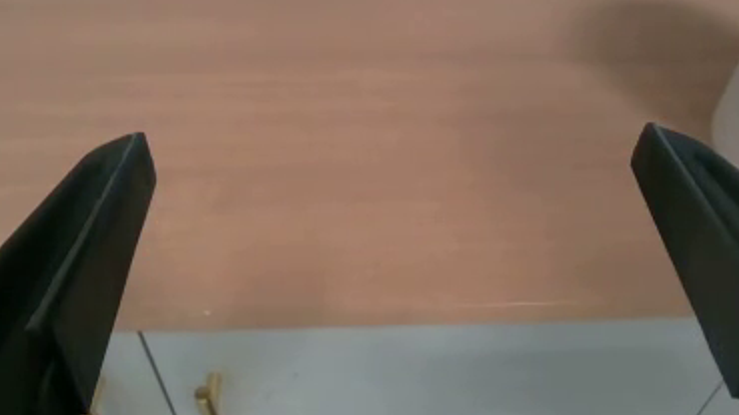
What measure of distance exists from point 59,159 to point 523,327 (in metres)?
0.32

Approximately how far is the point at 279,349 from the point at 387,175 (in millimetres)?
132

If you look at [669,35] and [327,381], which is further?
[669,35]

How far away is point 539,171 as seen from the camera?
43.3 cm

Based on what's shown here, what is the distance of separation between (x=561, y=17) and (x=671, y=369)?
1.034 feet

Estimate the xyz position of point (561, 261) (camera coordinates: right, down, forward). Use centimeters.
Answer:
(11.1, 3.1, 38.0)

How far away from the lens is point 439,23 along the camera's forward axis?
1.869 feet

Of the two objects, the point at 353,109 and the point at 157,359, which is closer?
the point at 157,359

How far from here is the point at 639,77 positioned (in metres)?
0.51

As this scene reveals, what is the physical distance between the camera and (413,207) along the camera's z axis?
1.345 feet

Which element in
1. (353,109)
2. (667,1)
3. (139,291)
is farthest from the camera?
(667,1)

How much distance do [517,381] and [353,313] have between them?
136 mm

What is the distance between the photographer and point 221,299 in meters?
0.36

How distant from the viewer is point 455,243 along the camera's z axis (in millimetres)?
389

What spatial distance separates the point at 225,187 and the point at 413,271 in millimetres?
137

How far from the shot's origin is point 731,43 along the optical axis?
0.55 m

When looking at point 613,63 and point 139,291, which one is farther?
point 613,63

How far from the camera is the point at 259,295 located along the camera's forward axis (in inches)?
14.20

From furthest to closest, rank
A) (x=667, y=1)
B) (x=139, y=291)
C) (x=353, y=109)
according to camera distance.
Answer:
(x=667, y=1), (x=353, y=109), (x=139, y=291)

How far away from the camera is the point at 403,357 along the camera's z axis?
38.9 cm

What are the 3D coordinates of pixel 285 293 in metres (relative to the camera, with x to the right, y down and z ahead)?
(-0.046, 0.047, 0.362)

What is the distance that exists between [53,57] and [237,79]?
16.5cm

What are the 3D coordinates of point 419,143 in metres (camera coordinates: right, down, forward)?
(0.035, -0.045, 0.452)
